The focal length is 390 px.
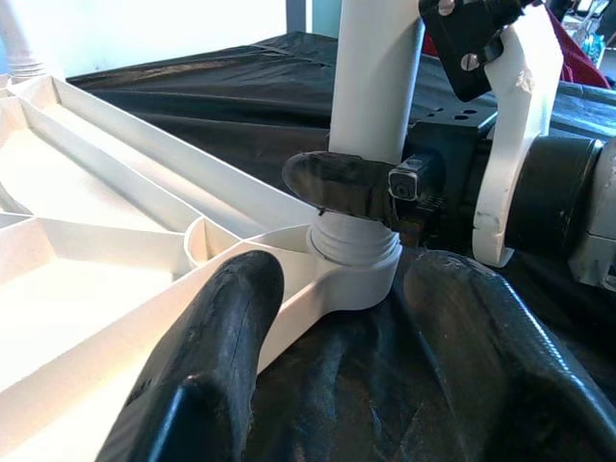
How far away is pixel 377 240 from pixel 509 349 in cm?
12.3

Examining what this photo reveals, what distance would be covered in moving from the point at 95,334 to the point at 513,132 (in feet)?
0.523

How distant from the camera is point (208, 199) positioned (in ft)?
0.880

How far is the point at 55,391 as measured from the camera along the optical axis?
14.0 centimetres

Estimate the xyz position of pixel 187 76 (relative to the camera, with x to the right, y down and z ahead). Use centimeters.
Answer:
(-17.2, -20.6, 53.7)

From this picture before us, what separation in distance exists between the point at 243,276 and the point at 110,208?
21.7 cm

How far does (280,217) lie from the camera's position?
0.772ft

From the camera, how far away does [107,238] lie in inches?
8.34

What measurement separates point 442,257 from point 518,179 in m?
0.061

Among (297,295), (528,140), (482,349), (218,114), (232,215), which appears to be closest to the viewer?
(482,349)

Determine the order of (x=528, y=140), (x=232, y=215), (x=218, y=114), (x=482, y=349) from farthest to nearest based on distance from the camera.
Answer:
(x=218, y=114) → (x=232, y=215) → (x=528, y=140) → (x=482, y=349)

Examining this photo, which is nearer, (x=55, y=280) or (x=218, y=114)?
(x=55, y=280)

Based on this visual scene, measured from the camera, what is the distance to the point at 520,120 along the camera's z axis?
12.3cm

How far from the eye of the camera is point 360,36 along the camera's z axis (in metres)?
0.145

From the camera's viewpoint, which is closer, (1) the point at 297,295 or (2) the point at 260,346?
(2) the point at 260,346

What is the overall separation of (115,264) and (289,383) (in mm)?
120

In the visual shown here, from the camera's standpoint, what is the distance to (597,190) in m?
0.121

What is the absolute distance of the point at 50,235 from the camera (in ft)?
0.701

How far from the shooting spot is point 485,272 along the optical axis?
3.03 inches

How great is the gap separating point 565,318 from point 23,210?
320 mm

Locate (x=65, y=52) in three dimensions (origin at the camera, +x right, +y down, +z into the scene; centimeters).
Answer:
(-32.1, -22.7, 51.0)

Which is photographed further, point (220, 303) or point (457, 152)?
point (457, 152)

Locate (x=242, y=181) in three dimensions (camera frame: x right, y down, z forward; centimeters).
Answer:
(-4.5, -2.9, 24.9)
